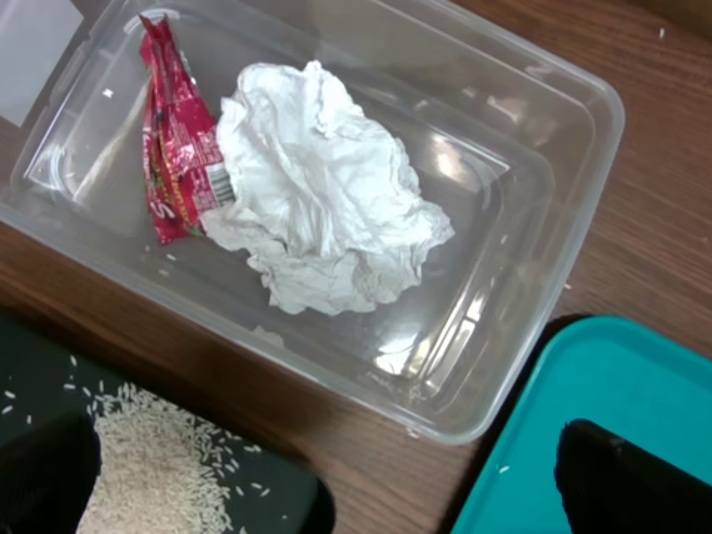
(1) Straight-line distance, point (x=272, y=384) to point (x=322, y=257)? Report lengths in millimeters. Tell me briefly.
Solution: As the crow flies, point (x=272, y=384) to point (x=322, y=257) is 93 mm.
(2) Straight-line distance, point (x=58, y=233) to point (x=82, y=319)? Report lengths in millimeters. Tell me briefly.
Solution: As the crow flies, point (x=58, y=233) to point (x=82, y=319) is 58 mm.
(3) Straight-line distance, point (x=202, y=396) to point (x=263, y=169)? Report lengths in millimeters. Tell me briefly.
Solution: As the crow flies, point (x=202, y=396) to point (x=263, y=169) is 151 mm.
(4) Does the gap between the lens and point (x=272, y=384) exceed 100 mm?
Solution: yes
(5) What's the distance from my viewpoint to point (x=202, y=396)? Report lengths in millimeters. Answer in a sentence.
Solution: As far as I can tell, point (x=202, y=396) is 307 mm from the camera.
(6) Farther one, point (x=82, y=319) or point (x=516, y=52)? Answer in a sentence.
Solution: Comparing point (x=516, y=52) and point (x=82, y=319), the more distant object is point (x=82, y=319).
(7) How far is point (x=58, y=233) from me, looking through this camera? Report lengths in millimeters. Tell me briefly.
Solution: Along the camera's viewing axis, point (x=58, y=233) is 302 mm out.
